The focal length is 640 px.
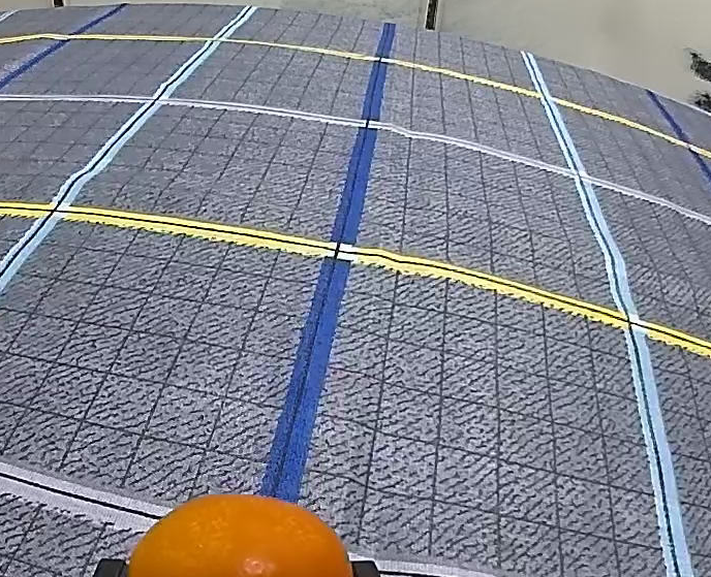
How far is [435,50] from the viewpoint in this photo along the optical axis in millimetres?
417

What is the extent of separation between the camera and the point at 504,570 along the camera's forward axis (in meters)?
0.13

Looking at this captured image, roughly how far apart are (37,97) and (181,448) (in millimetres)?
247

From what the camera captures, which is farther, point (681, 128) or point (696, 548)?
point (681, 128)

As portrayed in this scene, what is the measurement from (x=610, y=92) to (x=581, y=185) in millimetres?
186

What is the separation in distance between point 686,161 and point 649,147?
2.6cm

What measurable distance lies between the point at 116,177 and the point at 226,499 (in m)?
0.17

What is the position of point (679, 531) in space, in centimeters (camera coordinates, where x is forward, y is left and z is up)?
(14.4, -8.8, -5.7)

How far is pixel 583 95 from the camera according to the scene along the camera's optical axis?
401 mm

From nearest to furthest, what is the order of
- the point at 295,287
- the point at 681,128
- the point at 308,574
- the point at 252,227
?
the point at 308,574
the point at 295,287
the point at 252,227
the point at 681,128

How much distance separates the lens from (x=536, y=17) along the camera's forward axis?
2.283 feet

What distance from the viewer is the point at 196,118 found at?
0.28 m

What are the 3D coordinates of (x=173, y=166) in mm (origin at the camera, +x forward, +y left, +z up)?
(245, 71, 50)

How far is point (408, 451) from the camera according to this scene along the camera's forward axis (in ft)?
0.50

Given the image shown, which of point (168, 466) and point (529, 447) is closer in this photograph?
point (168, 466)

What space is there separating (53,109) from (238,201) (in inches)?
5.30

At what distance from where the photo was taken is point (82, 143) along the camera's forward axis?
10.10 inches

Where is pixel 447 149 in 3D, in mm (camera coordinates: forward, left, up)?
(287, -43, 65)

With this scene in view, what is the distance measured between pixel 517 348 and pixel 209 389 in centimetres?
9.1

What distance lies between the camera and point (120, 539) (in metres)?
0.12

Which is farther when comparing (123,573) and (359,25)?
(359,25)

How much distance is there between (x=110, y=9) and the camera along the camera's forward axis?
447mm

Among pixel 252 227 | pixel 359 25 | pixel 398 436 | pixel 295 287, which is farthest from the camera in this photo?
pixel 359 25
